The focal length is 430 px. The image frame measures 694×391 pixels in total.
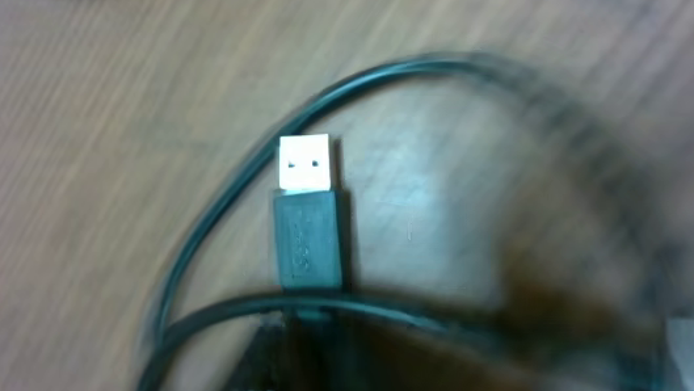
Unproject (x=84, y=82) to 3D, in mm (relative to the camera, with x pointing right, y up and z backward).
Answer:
(-81, 35, -125)

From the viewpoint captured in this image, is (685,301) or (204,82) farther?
(204,82)

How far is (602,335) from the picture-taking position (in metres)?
0.08

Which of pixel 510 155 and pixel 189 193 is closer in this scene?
pixel 510 155

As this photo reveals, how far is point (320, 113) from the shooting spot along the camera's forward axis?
102 millimetres

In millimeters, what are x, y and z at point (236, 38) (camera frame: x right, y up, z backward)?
(-29, 42, -110)

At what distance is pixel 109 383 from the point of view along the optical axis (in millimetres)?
117

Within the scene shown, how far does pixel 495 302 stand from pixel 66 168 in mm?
126

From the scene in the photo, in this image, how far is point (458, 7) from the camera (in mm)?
94

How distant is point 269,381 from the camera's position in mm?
66

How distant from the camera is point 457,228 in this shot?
92 mm

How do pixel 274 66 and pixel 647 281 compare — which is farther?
pixel 274 66

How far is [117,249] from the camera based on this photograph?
118mm

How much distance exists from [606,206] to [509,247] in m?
0.02

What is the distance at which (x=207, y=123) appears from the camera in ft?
0.36

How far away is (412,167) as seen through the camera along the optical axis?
3.76 inches

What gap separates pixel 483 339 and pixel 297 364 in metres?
0.04

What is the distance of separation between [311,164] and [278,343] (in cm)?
3.9

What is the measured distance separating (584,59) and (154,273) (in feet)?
0.38

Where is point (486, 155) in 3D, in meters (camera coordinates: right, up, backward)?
(0.029, 0.008, -0.091)

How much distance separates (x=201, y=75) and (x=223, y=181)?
0.099 feet
